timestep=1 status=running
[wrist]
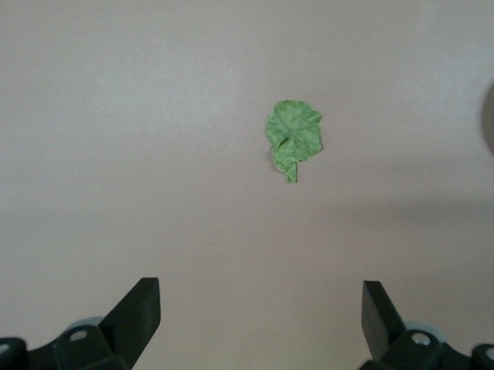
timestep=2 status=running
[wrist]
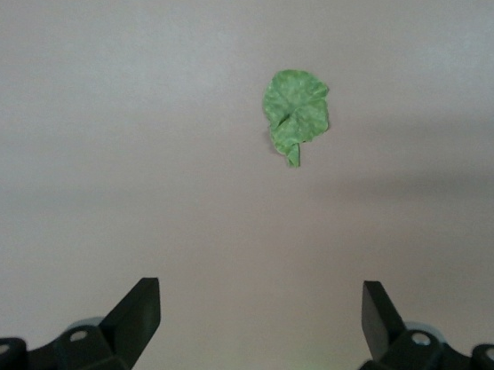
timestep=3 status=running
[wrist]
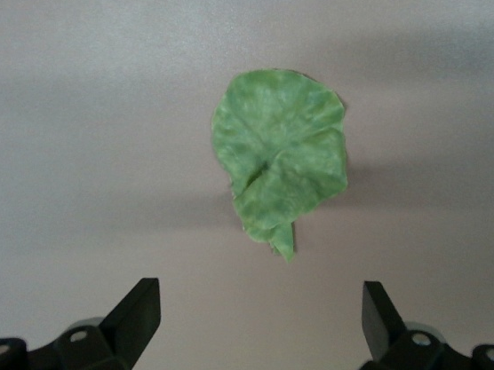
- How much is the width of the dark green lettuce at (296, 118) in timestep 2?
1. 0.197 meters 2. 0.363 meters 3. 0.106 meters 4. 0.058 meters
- 3
